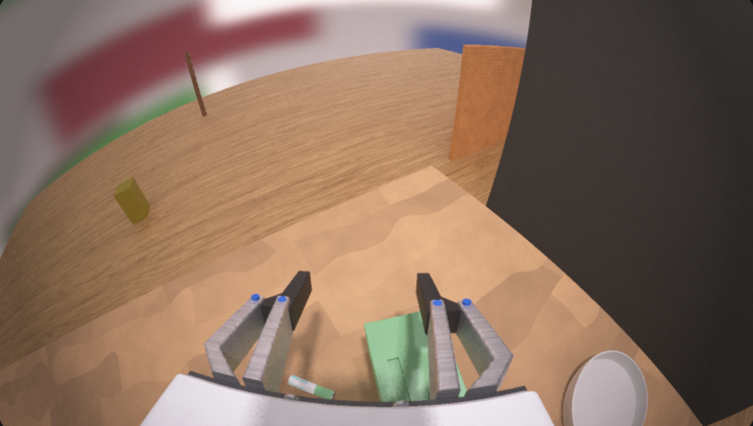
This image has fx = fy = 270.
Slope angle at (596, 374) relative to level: 0 deg
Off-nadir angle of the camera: 46 deg
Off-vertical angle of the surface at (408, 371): 89 deg
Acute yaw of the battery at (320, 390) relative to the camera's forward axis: 72 deg
